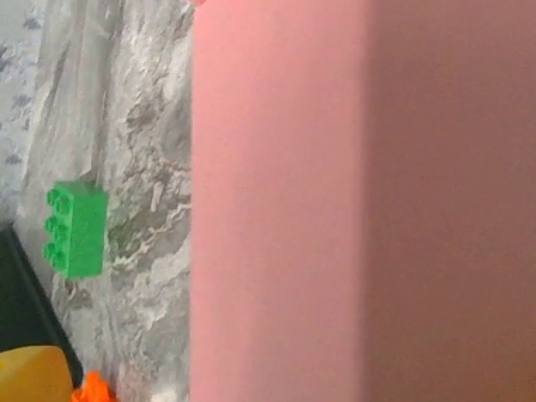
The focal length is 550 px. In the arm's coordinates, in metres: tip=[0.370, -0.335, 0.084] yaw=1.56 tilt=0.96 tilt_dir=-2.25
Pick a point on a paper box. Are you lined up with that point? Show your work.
Paper box: at (391, 184)
Spot straight below the gripper: (501, 330)
Offset right in the image ≈ 0.023 m (measured in the arm's xy plane; from this camera angle, the point appears left of the landing spot)
Offset up in the image ≈ 0.031 m
Image right, in the arm's axes = (cos(yaw), sin(yaw)) = (cos(1.56), sin(1.56)) = (0.011, 1.000)
Image up, in the arm's axes = (-sin(yaw), cos(yaw)) = (-1.000, 0.011)
Move = offset right × image right + offset up × image up = 0.023 × (0.011, 1.000) + 0.031 × (-1.000, 0.011) = (-0.031, 0.023) m
Target = tip + move = (0.370, -0.335) + (-0.031, 0.023) = (0.339, -0.312) m
Length of the move = √((-0.031)² + 0.023²) = 0.039 m
Lined up (within 0.02 m)? 0.039 ≥ 0.02, so no
